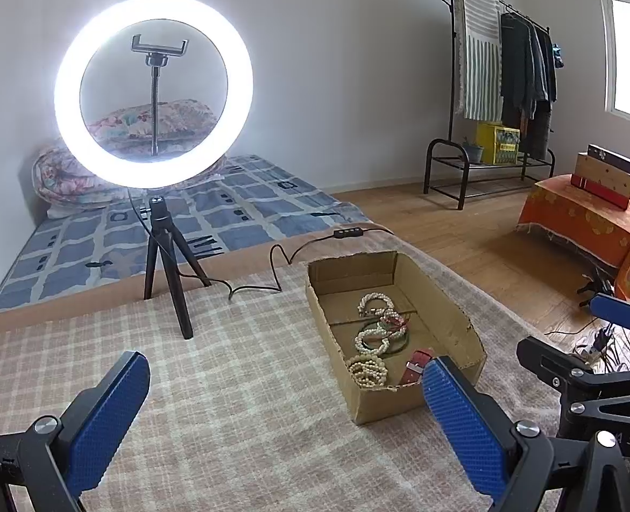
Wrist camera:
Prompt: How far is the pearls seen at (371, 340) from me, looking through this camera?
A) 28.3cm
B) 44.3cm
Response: B) 44.3cm

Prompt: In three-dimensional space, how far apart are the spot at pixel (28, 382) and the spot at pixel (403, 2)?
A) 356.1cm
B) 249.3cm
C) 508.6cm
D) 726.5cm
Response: B) 249.3cm

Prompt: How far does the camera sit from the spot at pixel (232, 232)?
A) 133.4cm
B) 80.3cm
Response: B) 80.3cm

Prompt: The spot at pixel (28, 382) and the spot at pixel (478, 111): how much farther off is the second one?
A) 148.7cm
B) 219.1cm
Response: A) 148.7cm

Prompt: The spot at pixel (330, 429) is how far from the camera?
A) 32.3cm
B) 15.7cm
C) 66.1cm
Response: A) 32.3cm

